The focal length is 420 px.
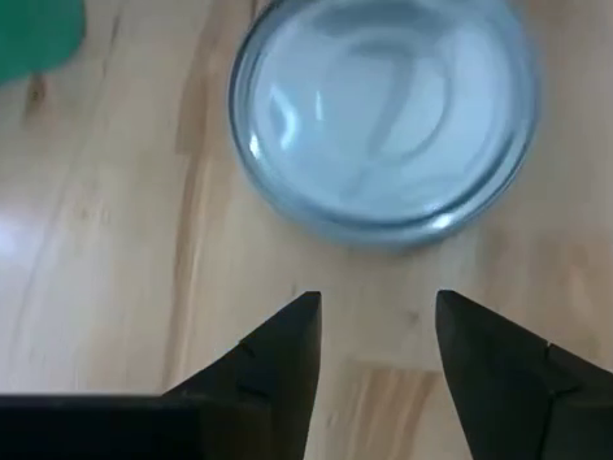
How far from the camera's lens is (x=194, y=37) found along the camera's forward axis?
0.17m

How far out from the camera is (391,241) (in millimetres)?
116

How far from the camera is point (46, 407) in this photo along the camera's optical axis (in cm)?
3.7

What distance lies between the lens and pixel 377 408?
0.13 meters

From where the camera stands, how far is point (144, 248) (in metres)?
0.15

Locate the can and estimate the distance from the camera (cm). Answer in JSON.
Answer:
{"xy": [381, 118], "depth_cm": 11.8}

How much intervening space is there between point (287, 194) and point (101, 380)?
0.09 m

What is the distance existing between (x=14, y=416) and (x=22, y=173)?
161 mm

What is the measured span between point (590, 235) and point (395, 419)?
0.09 metres

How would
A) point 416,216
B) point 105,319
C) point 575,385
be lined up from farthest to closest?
point 105,319 → point 416,216 → point 575,385

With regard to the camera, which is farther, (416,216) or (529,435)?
(416,216)

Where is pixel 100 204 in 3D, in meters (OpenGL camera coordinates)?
(-0.075, 0.009, -0.161)

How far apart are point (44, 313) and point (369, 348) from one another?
0.381 feet

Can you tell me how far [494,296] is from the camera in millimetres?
130

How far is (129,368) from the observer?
0.15 meters

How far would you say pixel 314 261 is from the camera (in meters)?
0.14

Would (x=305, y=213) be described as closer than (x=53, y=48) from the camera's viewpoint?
Yes

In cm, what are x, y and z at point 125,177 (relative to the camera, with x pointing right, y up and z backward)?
(-6.6, 1.9, -16.1)
